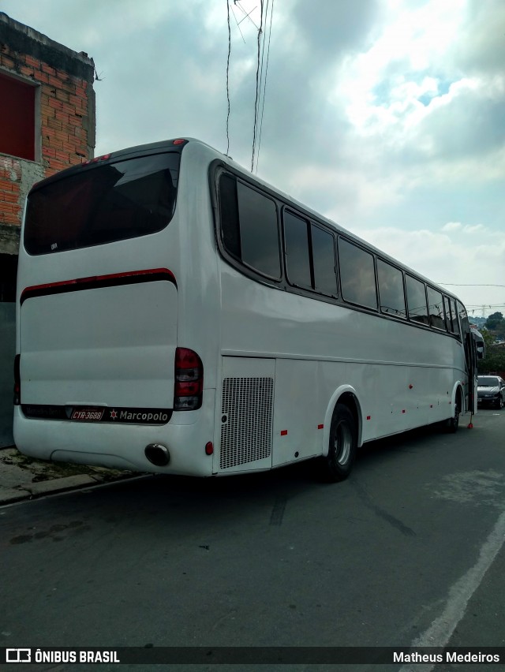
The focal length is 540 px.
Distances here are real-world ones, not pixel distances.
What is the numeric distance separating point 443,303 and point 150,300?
32.0 feet

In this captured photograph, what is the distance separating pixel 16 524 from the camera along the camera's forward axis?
5223 mm

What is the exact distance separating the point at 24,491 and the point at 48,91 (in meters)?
7.70

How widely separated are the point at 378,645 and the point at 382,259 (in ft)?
22.7

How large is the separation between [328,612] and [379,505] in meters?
2.81

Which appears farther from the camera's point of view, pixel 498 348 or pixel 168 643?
pixel 498 348

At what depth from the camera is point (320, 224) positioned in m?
7.10

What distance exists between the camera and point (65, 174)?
228 inches

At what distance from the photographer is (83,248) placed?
5375 mm

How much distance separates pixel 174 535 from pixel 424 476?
4355 millimetres

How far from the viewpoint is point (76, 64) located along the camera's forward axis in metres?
10.8

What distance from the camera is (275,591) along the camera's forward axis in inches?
150

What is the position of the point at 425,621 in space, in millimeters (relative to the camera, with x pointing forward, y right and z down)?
(3408, 1095, 1808)

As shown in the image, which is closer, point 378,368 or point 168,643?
point 168,643

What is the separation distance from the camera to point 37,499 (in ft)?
20.3

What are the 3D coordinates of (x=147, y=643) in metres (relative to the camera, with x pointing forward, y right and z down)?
(3.09, -0.60, 1.76)

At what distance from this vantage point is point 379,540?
493cm

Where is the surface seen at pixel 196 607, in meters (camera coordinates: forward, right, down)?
(3.53, -0.36, 1.78)

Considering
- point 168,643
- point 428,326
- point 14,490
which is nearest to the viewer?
point 168,643

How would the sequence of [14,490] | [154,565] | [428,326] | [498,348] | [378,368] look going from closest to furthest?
[154,565] → [14,490] → [378,368] → [428,326] → [498,348]

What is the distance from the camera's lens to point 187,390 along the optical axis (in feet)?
15.3

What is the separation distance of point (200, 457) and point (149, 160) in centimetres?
281

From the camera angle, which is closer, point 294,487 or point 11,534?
point 11,534
